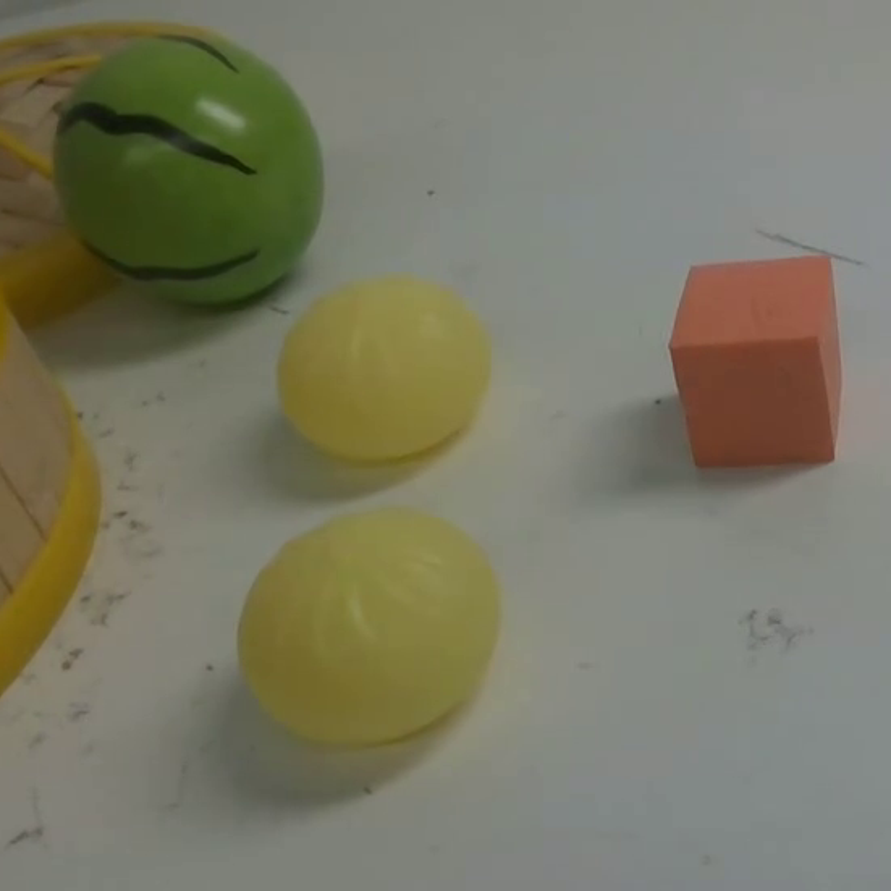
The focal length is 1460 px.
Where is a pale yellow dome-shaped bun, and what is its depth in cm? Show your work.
Position in the image: (372, 600)
Opposite edges: (251, 687), (490, 567)
Apparent span = √((490 - 251)² + (687 - 567)²) = 267 px
Physical span ≈ 5.4 cm
Depth = focal length · physical span / apparent span = 1460 · 5.4 / 267 = 29.5 cm
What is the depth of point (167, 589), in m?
0.361
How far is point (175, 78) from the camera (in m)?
0.410
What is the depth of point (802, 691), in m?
0.297
